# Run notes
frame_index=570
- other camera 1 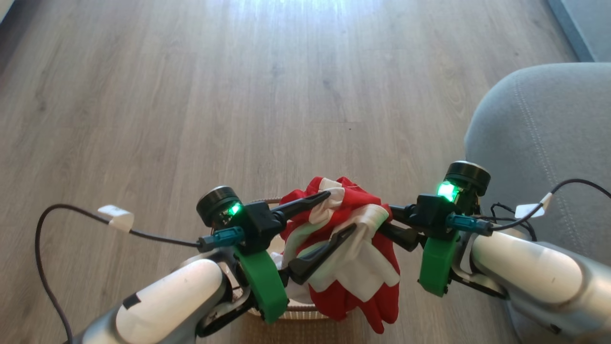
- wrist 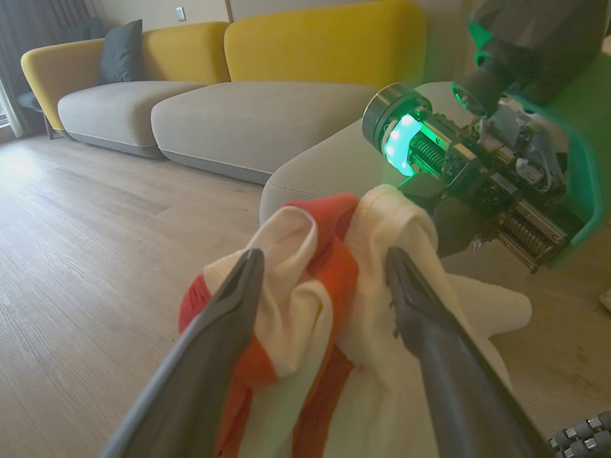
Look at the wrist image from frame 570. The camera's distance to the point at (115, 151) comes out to 2.14 m.
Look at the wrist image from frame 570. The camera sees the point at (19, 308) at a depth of 0.98 m.
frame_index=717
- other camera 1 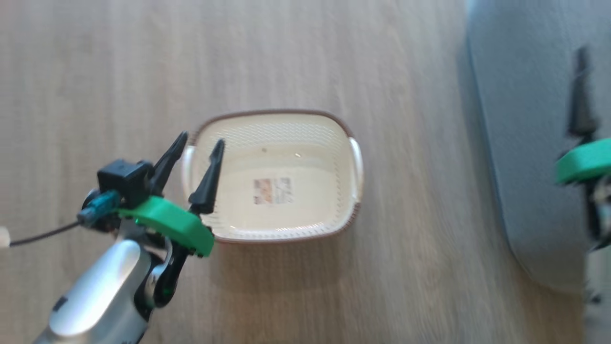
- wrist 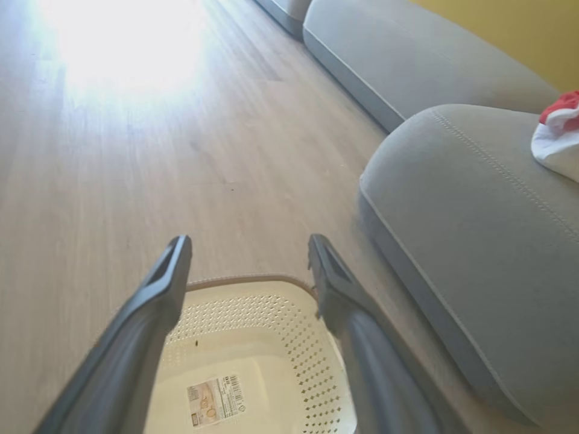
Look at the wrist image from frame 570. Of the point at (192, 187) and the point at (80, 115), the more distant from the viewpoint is the point at (80, 115).
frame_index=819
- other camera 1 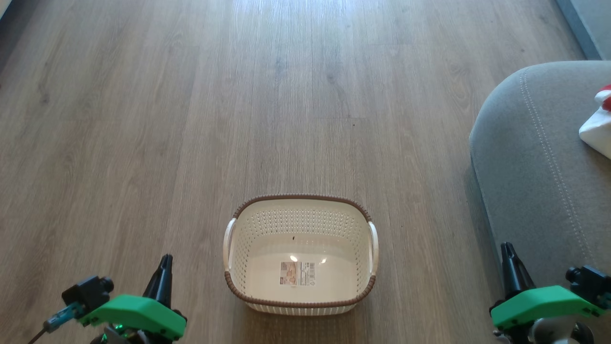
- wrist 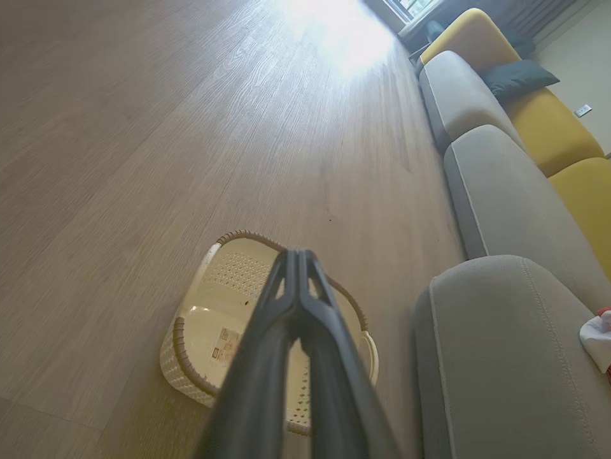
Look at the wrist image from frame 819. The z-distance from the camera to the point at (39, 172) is 0.49 m.
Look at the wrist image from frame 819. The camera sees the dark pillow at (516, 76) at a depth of 2.29 m.
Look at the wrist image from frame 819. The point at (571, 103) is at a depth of 2.32 m.
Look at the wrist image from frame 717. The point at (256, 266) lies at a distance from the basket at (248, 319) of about 0.15 m.
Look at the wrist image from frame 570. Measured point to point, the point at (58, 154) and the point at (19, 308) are 1.70 m apart.
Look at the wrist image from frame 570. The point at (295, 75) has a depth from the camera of 1.65 m.
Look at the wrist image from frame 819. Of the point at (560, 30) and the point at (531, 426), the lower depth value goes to the point at (531, 426).
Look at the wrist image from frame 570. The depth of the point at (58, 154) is 2.24 m.
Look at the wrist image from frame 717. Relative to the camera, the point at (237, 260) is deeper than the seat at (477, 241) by 0.10 m.
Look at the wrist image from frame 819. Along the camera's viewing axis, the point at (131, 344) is 0.45 m out.
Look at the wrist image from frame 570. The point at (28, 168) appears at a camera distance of 2.07 m.
